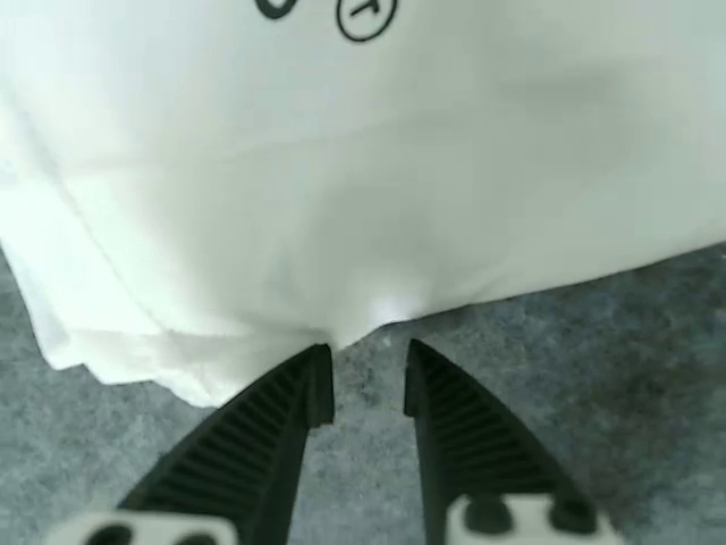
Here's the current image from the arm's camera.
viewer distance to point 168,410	156 mm
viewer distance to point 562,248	123 mm
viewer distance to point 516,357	141 mm
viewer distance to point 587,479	170 mm
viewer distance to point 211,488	87 mm
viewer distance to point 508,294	131 mm
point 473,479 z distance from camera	87 mm
